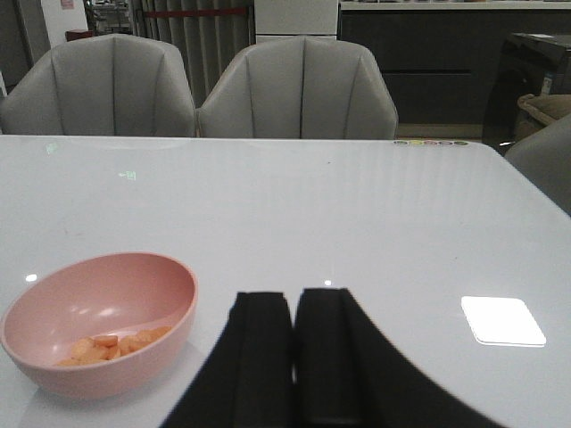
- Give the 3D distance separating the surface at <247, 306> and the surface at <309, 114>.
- It's about 98.2 centimeters.
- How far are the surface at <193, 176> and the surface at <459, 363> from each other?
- About 47.5 centimeters.
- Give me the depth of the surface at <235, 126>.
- Approximately 102.8 centimeters.
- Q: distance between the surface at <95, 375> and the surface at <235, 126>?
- ~81.5 centimeters
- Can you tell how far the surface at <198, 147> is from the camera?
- It's roughly 81.4 centimeters from the lens.
